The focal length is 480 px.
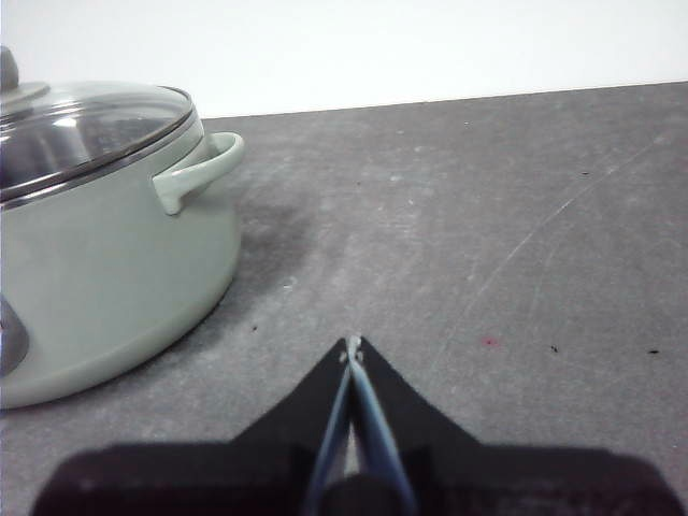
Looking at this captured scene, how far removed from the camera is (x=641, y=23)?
641mm

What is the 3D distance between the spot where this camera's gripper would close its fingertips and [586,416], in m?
0.175

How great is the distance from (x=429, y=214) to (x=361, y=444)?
354 mm

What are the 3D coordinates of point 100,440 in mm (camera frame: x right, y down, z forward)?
(-142, 104, 275)

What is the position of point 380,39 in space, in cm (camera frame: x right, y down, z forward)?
(4.0, -32.0, 71.5)

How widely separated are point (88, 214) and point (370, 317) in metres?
0.182

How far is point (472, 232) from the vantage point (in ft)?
1.350

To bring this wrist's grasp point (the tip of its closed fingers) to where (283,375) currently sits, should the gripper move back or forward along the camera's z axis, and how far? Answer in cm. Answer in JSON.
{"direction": "forward", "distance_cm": 16.5}

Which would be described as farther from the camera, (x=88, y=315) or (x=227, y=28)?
(x=227, y=28)

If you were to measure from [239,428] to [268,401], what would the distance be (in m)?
0.022

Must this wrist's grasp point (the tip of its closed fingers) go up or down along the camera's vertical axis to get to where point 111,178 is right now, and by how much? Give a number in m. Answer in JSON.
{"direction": "up", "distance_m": 0.067}

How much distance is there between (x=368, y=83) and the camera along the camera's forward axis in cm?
75.2

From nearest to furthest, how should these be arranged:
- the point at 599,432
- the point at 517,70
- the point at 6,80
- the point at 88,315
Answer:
1. the point at 599,432
2. the point at 88,315
3. the point at 6,80
4. the point at 517,70

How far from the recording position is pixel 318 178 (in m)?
0.556

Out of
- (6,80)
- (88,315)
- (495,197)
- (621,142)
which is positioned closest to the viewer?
(88,315)

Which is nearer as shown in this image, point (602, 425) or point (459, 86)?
point (602, 425)

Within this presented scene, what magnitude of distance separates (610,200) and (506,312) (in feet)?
0.595

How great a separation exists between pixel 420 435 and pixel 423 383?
0.674 ft

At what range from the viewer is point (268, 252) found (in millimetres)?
429

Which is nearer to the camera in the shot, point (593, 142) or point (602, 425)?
point (602, 425)

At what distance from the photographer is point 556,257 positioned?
14.37 inches

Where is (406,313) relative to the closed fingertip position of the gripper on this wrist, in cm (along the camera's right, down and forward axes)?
(3.8, 1.3, 20.0)

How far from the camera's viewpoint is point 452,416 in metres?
0.259

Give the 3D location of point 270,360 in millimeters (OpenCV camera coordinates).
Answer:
(-53, 67, 312)

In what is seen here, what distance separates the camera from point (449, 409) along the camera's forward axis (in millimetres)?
263

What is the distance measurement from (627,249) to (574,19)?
44.0 centimetres

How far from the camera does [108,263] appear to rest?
264 millimetres
